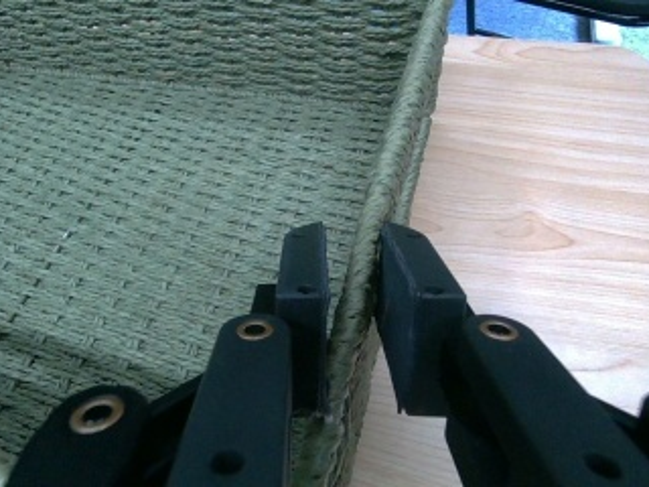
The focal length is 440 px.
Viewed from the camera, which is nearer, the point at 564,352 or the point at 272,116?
the point at 564,352

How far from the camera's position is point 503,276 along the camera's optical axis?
22.2cm

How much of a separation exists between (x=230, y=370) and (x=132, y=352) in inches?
6.39

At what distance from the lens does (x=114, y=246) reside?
237 mm

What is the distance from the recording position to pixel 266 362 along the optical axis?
6.4 centimetres

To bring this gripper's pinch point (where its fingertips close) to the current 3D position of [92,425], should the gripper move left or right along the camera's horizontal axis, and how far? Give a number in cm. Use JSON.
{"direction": "left", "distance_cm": 3.4}

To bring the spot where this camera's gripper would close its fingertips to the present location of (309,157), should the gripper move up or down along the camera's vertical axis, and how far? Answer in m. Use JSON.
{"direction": "up", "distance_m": 0.059}

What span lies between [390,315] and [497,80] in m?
0.274

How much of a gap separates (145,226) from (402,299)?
0.200 m

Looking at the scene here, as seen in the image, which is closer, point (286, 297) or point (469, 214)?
point (286, 297)

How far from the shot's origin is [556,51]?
1.054ft

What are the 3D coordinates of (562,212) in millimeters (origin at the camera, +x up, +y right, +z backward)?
(17, 128, -242)

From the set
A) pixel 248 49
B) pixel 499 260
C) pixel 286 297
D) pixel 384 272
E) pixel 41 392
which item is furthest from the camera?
pixel 248 49

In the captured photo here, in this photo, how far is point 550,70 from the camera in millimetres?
310

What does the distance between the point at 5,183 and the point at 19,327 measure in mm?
112

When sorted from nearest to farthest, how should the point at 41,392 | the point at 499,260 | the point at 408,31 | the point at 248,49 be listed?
1. the point at 41,392
2. the point at 499,260
3. the point at 408,31
4. the point at 248,49

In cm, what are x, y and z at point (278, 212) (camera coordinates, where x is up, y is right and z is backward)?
(1.8, -2.6, -24.6)

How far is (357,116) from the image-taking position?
0.929 feet

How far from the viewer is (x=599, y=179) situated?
25.3 cm

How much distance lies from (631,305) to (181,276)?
0.218 metres

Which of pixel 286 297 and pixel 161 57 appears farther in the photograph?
pixel 161 57

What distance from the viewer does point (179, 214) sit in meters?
0.248

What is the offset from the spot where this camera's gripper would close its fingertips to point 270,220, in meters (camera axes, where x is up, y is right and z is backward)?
(0.019, -0.034, -0.130)

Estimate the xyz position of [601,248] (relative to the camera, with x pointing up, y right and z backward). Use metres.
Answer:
(-0.003, 0.140, -0.228)

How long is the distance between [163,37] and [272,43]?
0.258ft

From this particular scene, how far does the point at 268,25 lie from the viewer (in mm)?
269

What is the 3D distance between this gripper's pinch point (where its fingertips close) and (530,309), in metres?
0.138
